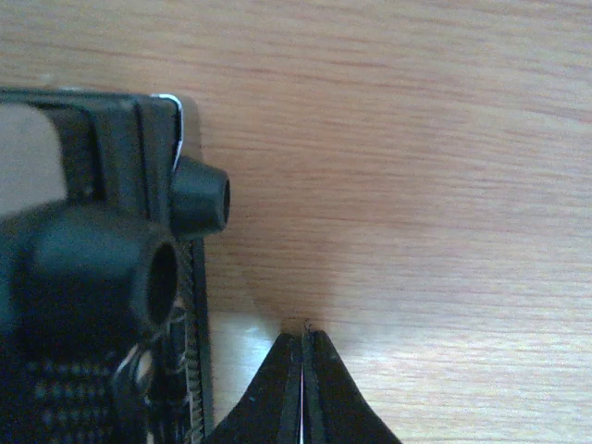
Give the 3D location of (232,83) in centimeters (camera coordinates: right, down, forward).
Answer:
(-1.3, -2.8, 7.4)

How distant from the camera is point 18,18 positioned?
7.1cm

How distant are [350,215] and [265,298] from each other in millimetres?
30

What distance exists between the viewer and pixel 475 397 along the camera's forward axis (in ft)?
0.333

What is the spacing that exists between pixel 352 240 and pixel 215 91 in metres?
0.045

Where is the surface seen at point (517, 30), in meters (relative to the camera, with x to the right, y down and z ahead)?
(0.043, -0.038, 0.070)

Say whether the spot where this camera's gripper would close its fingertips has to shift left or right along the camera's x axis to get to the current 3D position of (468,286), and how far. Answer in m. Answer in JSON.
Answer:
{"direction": "right", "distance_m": 0.042}

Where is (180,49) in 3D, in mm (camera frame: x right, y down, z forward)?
(-23, -35, 72)

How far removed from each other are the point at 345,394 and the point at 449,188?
1.95 inches

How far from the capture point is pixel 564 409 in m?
0.103

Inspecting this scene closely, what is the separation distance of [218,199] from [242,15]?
0.037 meters

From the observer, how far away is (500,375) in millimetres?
99

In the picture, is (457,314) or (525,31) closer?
(525,31)

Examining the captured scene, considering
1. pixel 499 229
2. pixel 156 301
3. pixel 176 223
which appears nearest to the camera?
pixel 156 301

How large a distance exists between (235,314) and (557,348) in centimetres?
8.6

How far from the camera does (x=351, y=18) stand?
0.070 meters

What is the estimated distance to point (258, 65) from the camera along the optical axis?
7.3cm

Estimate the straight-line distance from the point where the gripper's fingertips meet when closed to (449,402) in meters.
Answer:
0.047

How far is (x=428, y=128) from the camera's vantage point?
77 mm

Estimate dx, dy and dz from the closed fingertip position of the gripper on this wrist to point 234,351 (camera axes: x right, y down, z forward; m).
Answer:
(-0.018, 0.001, 0.002)

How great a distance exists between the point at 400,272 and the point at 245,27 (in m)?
0.064

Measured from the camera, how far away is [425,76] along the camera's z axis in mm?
74

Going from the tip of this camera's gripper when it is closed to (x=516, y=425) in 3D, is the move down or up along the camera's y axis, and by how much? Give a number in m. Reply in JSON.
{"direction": "down", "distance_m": 0.026}

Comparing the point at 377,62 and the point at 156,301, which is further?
the point at 377,62

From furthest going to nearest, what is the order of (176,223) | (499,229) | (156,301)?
(499,229)
(176,223)
(156,301)

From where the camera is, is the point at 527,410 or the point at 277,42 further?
the point at 527,410

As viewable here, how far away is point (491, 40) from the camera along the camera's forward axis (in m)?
0.071
